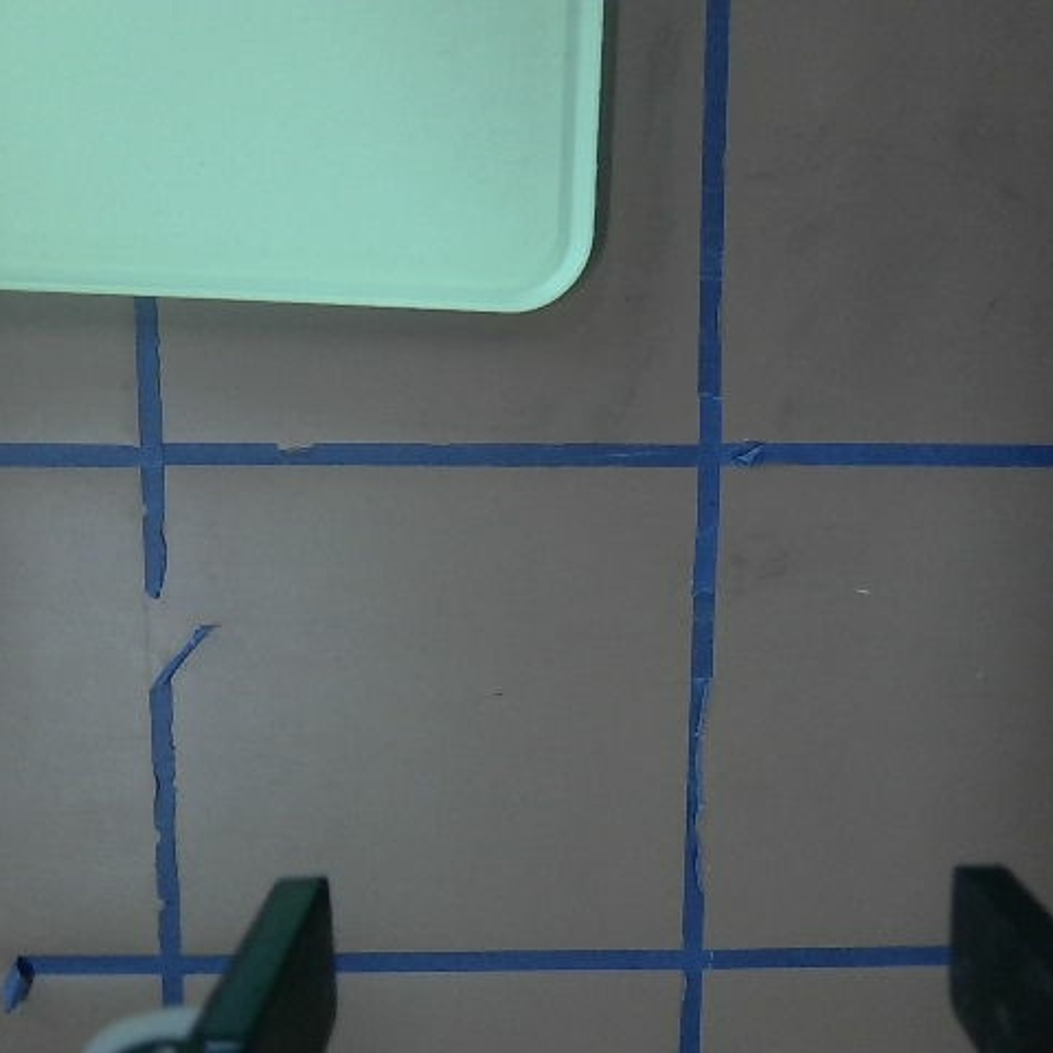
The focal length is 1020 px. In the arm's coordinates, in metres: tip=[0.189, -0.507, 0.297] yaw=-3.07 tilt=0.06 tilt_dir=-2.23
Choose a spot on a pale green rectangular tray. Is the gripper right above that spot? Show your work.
Pale green rectangular tray: at (323, 152)
Spot straight below the gripper: (567, 616)
Offset right in the image ~ -0.098 m
Offset up in the image ~ 0.202 m
Image right, in the arm's axes = (cos(yaw), sin(yaw)) = (cos(-3.07), sin(-3.07)) = (-0.997, -0.072)
Image up, in the arm's axes = (-sin(yaw), cos(yaw)) = (0.072, -0.997)
Move = offset right * image right + offset up * image up = -0.098 * (-0.997, -0.072) + 0.202 * (0.072, -0.997) = (0.112, -0.194) m
Goal = tip + move = (0.189, -0.507) + (0.112, -0.194) = (0.301, -0.701) m
Distance to move = sqrt(0.112**2 + (-0.194)**2) = 0.224 m
Lined up (within 0.02 m)? 0.224 >= 0.02, so no
